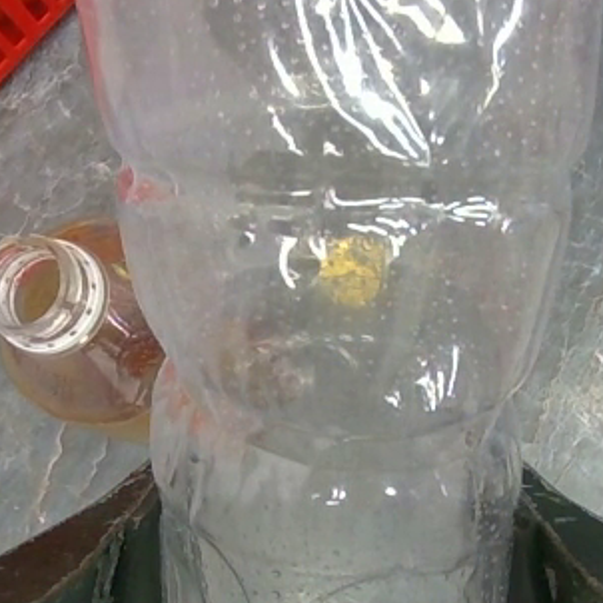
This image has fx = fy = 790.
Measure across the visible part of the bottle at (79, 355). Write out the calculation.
Physical size ≈ 6.3 cm
Edge pixels: (35, 236), (109, 435)
Size in the image = √((109 − 35)² + (435 − 236)²) = 212 px
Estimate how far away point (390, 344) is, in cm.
11.8
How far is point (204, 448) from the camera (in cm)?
12.2
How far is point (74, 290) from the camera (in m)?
0.20
